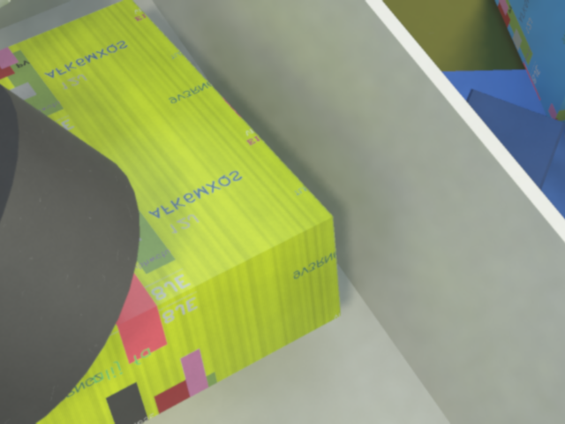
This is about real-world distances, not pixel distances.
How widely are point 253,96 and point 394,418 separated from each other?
159mm

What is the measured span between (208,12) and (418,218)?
0.543 feet

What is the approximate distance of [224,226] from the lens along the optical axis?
15.77 inches

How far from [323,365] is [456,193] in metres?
0.137

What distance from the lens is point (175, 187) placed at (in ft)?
1.369

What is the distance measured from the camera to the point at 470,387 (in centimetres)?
43.2

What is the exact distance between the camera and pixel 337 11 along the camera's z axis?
0.389m

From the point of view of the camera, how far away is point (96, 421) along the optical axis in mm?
398

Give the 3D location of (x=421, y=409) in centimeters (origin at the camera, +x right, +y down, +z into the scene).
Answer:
(6.0, 8.5, 47.0)

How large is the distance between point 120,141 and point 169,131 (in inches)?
0.79

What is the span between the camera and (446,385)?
17.83 inches

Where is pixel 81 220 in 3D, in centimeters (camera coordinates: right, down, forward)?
(-5.6, 0.2, 30.5)

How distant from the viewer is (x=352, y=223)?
1.530 ft

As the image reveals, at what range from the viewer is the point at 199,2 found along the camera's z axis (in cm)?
51.6

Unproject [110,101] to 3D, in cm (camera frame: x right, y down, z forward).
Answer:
(-7.2, -4.6, 45.7)

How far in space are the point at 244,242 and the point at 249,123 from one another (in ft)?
0.474

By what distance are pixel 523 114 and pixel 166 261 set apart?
214 mm

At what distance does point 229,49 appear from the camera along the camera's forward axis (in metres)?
0.508
